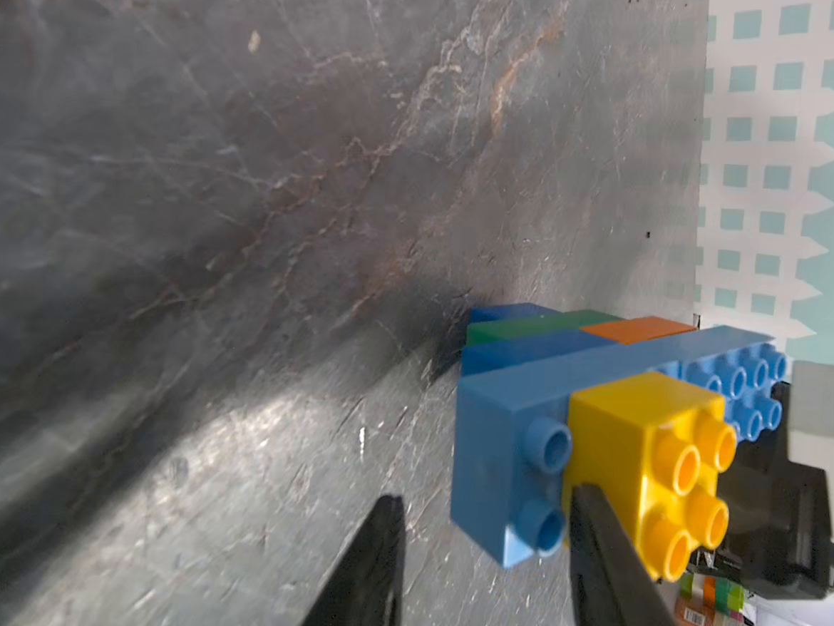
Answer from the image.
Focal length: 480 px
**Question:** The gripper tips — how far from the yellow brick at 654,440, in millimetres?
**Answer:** 37 mm

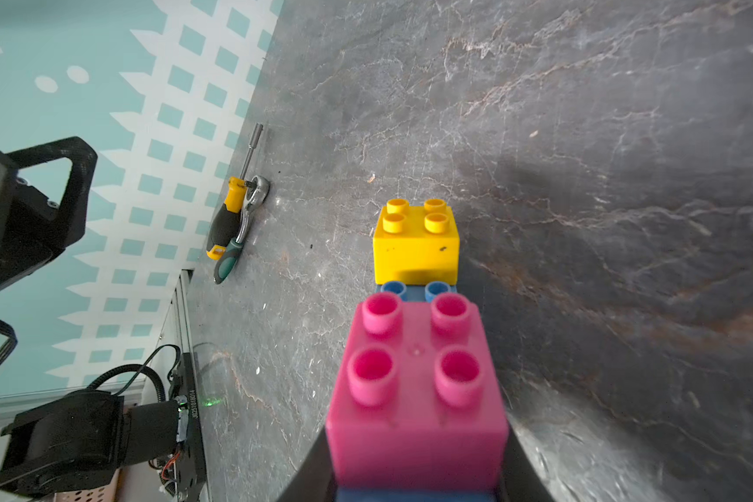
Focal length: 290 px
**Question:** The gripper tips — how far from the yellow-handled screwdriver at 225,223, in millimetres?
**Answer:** 388 mm

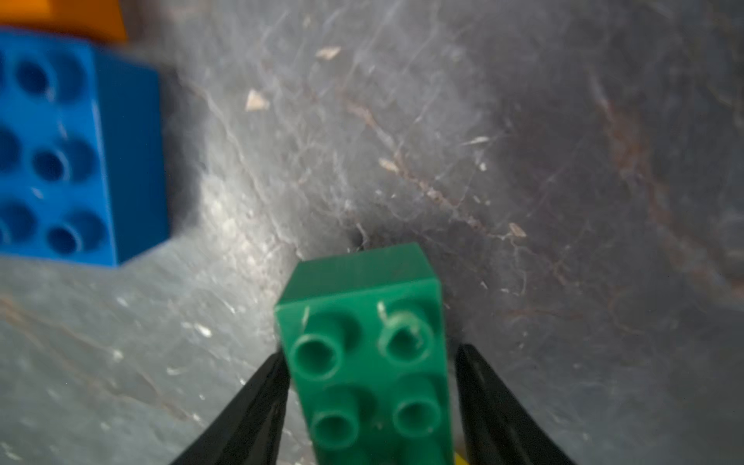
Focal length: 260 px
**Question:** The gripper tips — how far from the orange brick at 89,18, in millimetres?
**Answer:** 121 mm

